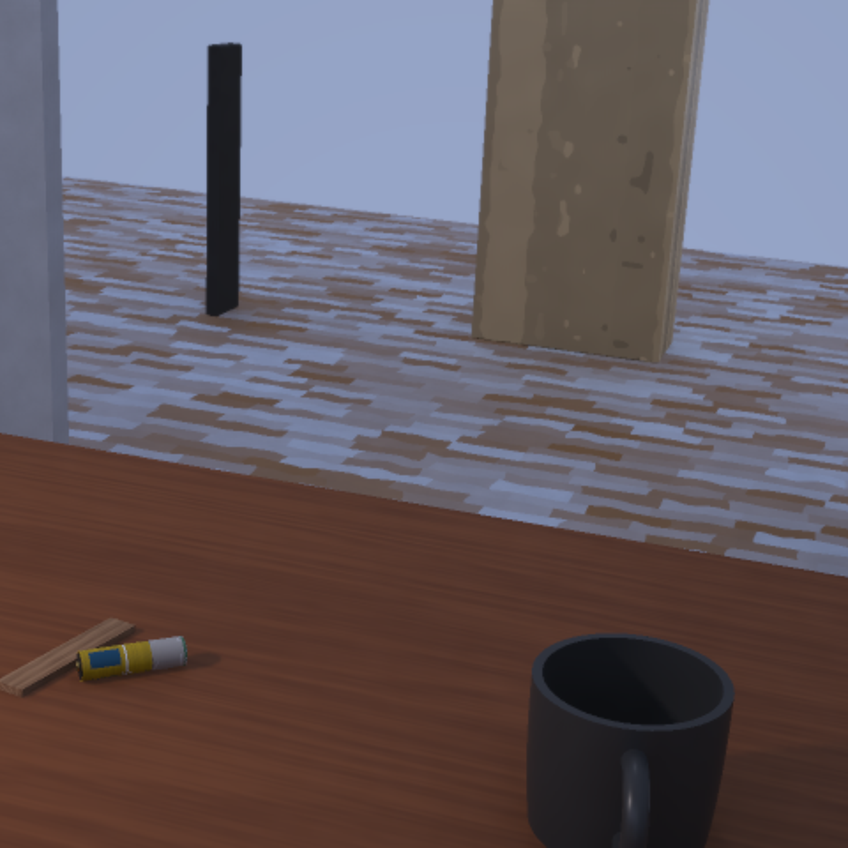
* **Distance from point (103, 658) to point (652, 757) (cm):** 28
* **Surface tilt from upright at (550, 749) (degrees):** 1
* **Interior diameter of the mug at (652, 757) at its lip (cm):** 7
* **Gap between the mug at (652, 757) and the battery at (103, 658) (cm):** 19
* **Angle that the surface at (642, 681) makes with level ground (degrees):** 89
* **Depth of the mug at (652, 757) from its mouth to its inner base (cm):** 6
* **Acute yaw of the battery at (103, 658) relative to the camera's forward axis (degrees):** 65
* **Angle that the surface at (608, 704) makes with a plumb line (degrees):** 2
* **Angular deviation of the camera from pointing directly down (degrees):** 72
